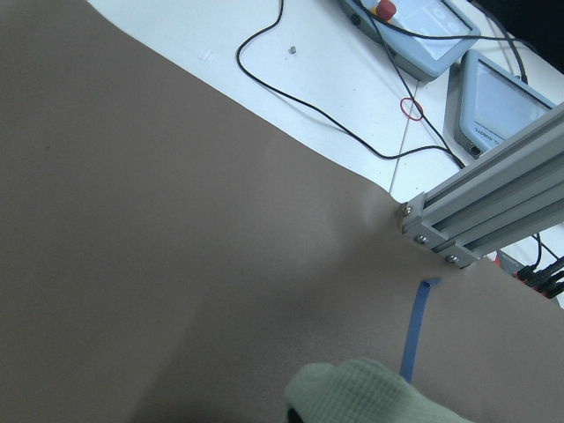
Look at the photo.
Please verify whether the lens is less than 0.1 metres from the surface at (118, 207). Answer yes or no.
no
Estimate how far from the lens the surface at (199, 197) is. (Unit: meters)
~0.278 metres
Distance from camera to the surface at (337, 92) minus distance to the surface at (198, 119): what is it in meters?
~0.244 metres
Any idea how far the surface at (198, 119) is from the surface at (278, 147) in meters?
~0.065 metres
Range to the surface at (459, 283) in meters?
~0.344 metres
Find the depth of the surface at (278, 147). (Unit: meters)
~0.325 metres
What distance is the surface at (276, 181) from the camera at in meters?
~0.310 metres
Determine the distance from the surface at (118, 207) to the surface at (199, 197). (Unit: meters)
~0.052 metres
